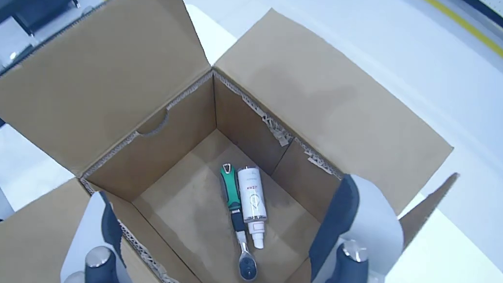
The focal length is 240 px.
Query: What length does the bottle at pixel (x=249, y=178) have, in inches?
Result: Roughly 5 inches
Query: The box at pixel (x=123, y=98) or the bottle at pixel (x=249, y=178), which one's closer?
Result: The box
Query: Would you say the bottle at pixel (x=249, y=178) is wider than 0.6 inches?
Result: Yes
